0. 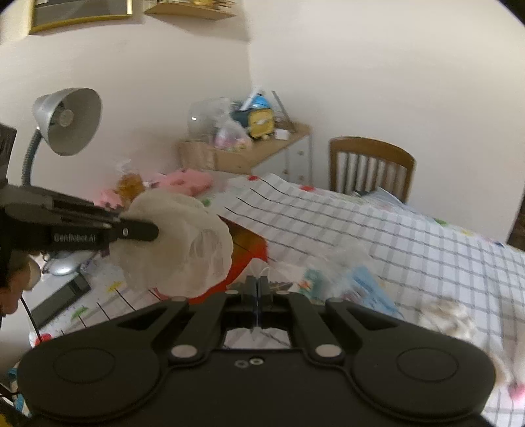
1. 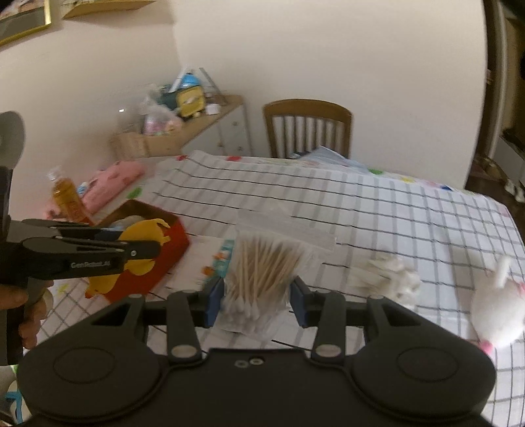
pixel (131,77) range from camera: 0.840 m.
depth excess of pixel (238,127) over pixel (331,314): 1.086 m.
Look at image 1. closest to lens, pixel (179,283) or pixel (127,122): Pixel (179,283).
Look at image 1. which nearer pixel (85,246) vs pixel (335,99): Pixel (85,246).
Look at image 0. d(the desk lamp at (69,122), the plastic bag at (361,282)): 0.592 m.
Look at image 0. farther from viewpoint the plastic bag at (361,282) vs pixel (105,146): Pixel (105,146).
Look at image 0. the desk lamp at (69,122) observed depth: 0.343 m.
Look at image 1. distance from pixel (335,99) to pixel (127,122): 0.920 m.
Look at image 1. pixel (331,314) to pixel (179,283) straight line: 0.303 m.
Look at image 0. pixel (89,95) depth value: 0.335 m.
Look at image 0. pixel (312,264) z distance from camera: 0.424 m.
